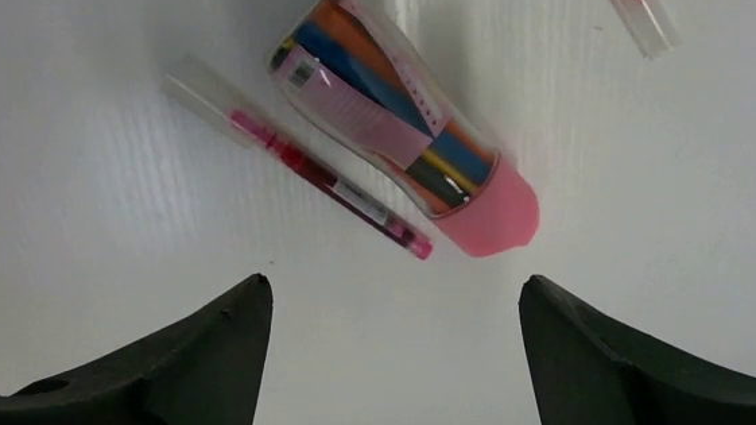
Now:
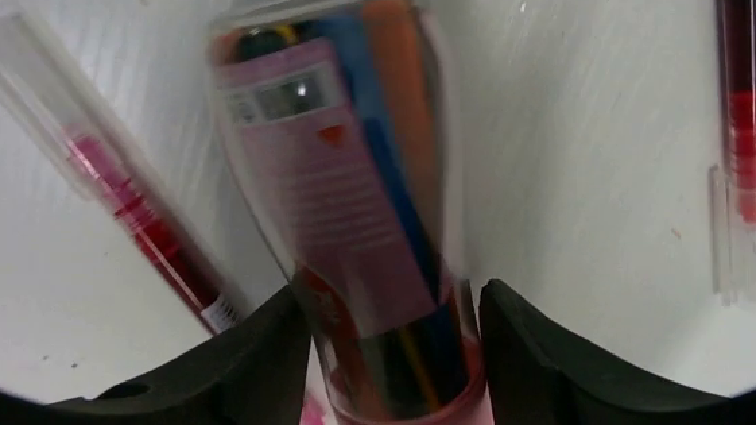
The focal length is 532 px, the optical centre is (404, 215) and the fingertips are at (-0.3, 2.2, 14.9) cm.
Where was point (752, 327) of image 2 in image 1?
[678, 67]
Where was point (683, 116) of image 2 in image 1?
out of view
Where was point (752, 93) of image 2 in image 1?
out of view
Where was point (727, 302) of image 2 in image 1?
[652, 58]
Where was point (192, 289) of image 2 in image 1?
[319, 179]
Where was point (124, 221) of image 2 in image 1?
[270, 152]
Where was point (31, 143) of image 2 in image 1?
[210, 127]
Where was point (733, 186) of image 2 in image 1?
out of view
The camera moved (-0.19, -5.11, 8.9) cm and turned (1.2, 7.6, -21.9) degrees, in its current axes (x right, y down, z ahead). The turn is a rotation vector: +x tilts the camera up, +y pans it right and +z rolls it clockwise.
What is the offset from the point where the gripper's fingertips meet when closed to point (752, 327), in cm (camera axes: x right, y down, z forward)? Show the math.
In image 1: (678, 67)
Lens distortion: small
Without the rotation = (678, 67) rotated by (-1.2, -7.6, 21.9) degrees = (625, 180)
Parallax in y = 180 - 327 = -147 px
Pixels from centre = 180 - 215 = -35 px
Depth = (focal length · move down - pixels from centre · move ahead) / parallax = (532 · (-5.11) - (-35) · 8.9) / (-147) = (-2718.52 - (-311.5)) / (-147) = -2407.02 / (-147) = 16.4 cm
Right of the camera ≈ 10.9 cm
Down from the camera ≈ 3.5 cm
From the fingertips = (right, down, depth) - fingertips = (10.9, 3.5, 16.4) - (-0.3, 2.2, 14.9) = (11.2, 1.3, 1.5) cm
If I closed now, would that point be between the fingertips? no
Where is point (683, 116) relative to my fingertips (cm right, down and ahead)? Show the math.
In image 1: out of view, so can't triangulate
Estimated depth ≈ 13.5 cm
Right of the camera = (x - centre x) · depth / focal length = (683 - 404) · 13.5 / 532 = 7.1 cm
Down from the camera = (y - centre y) · depth / focal length = (116 - 215) · 13.5 / 532 = -2.5 cm
From the fingertips = (right, down, depth) - fingertips = (7.1, -2.5, 13.5) - (-0.3, 2.2, 14.9) = (7.4, -4.7, -1.4) cm
If I closed now, would that point be between the fingertips? no
